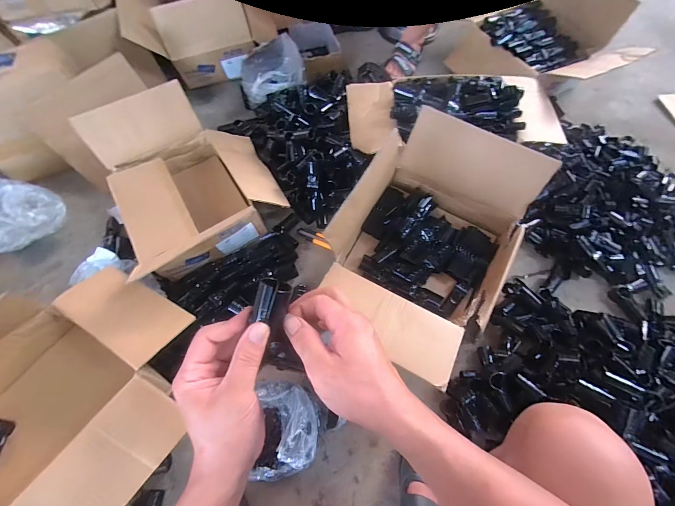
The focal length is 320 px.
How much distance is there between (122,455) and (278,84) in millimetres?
1025

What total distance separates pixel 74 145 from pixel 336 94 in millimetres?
754

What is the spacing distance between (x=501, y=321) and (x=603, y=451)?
1.450 ft

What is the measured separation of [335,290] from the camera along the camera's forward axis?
1.129ft

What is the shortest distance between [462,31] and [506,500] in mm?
1522

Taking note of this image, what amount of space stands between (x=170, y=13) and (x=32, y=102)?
0.48m

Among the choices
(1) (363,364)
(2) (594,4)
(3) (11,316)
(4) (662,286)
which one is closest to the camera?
(1) (363,364)

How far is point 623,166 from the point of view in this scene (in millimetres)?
885

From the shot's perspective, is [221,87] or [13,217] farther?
[221,87]

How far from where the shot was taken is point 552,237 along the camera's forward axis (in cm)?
83.0

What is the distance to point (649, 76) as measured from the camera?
1160 millimetres

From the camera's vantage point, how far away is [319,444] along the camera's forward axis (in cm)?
66.3

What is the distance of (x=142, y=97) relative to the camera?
2.616 feet

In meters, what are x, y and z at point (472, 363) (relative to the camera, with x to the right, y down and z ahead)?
(0.309, 0.252, 0.729)

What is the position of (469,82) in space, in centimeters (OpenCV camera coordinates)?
(37.5, -48.5, 90.4)

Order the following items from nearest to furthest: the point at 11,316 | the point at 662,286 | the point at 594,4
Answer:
1. the point at 11,316
2. the point at 662,286
3. the point at 594,4

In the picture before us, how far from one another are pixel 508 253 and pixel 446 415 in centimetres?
37.7

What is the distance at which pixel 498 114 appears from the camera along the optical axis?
86.1cm

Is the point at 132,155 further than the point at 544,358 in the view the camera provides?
Yes

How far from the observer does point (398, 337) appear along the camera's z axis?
0.63m

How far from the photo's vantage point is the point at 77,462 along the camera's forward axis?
0.51 metres

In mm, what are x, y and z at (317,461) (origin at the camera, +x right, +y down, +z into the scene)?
(-41, 425, 650)

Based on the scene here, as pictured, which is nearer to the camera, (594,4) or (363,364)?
(363,364)
